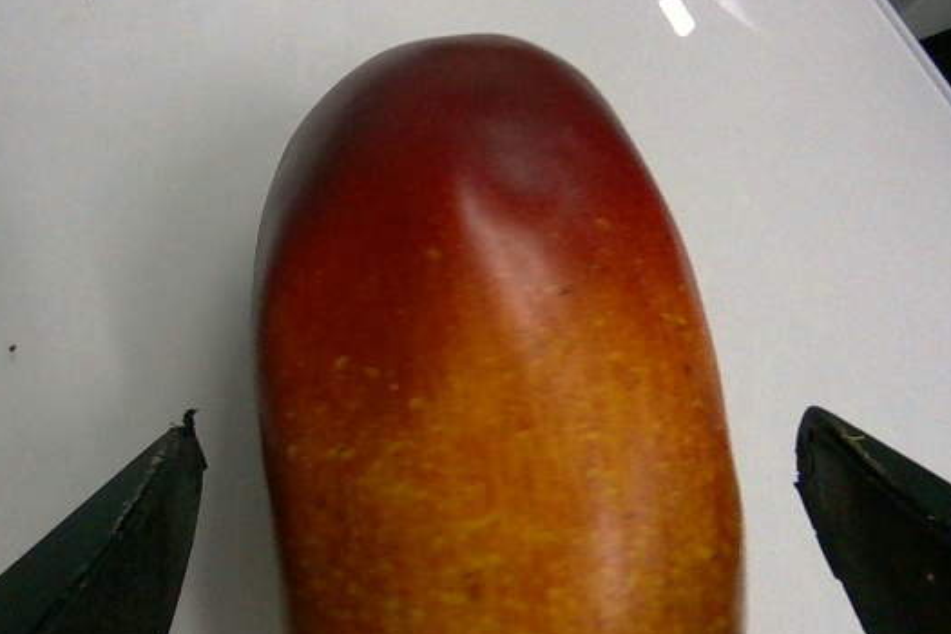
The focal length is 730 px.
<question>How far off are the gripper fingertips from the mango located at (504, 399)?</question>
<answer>It's 3.2 centimetres.</answer>
